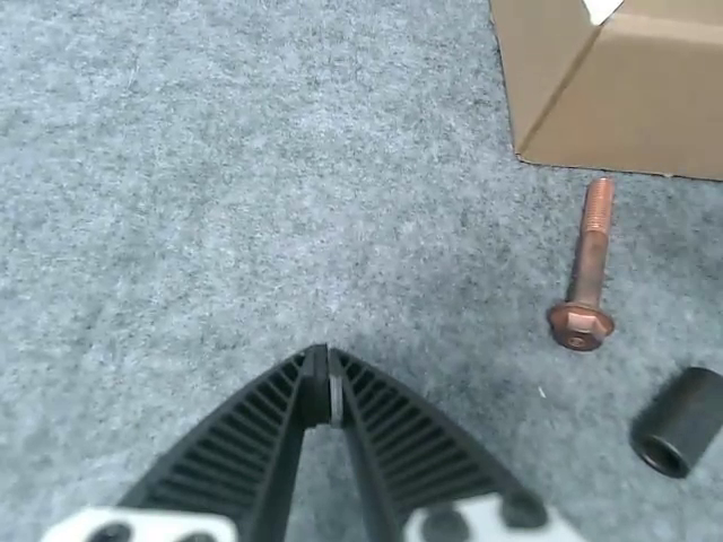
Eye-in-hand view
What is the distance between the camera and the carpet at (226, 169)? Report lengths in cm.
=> 19.4 cm
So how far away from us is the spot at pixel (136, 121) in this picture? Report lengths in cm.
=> 19.7 cm
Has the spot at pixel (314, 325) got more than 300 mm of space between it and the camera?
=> nope
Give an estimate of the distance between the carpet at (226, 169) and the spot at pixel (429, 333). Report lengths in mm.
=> 97 mm
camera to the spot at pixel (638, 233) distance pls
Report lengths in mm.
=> 207 mm
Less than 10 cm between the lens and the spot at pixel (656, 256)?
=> nope
